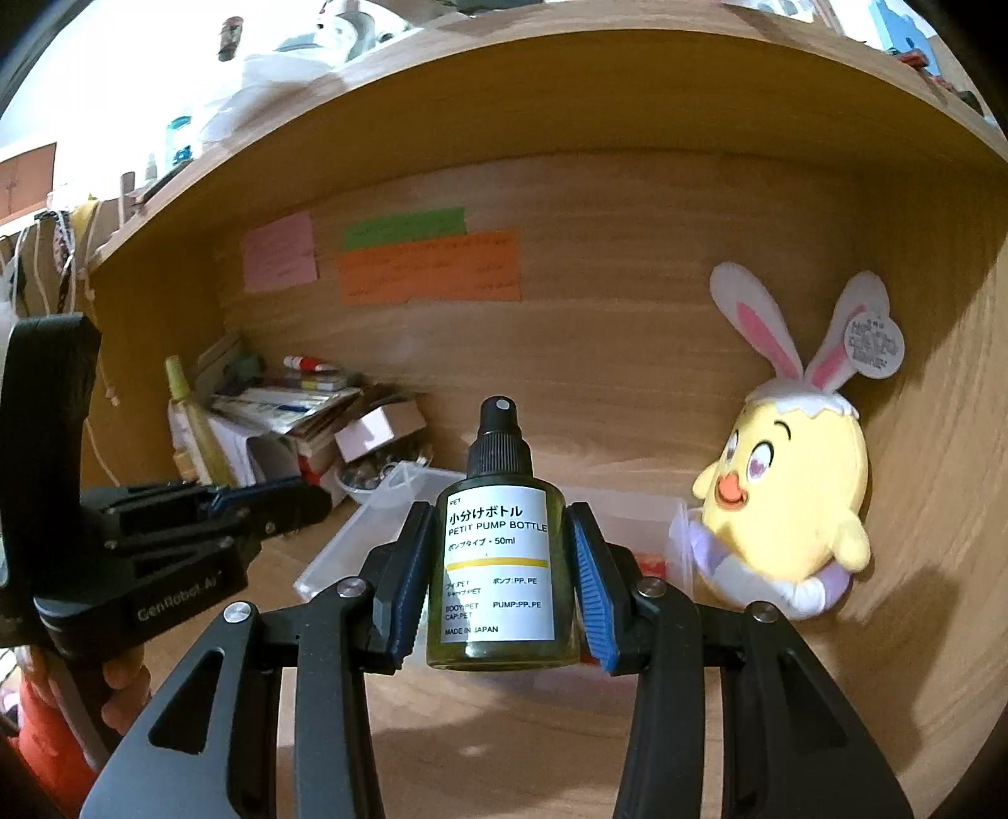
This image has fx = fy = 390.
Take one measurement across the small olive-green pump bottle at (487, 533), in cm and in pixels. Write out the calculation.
Real size ≈ 3.3 cm
Edges: (438, 533), (562, 533)
Apparent size = 562 - 438 = 124 px
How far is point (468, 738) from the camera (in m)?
0.19
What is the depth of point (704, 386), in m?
0.32
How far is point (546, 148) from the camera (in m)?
0.25
